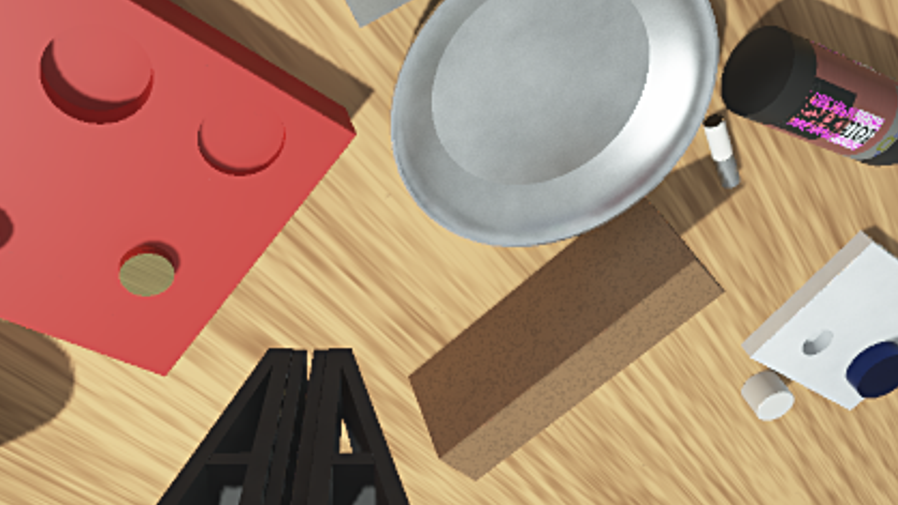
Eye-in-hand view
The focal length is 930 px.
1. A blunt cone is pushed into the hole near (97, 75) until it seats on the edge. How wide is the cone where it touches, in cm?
4.2
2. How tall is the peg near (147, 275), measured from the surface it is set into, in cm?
0.7
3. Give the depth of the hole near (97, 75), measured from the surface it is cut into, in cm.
1.2
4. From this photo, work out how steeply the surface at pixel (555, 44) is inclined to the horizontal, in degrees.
0
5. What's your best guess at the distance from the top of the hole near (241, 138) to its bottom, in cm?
0.4
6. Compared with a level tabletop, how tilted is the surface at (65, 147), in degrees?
0
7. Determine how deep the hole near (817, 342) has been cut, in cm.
1.0
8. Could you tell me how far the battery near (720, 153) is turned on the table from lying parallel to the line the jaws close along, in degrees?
63
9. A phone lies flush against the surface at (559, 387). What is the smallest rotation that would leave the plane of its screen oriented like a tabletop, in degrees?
0
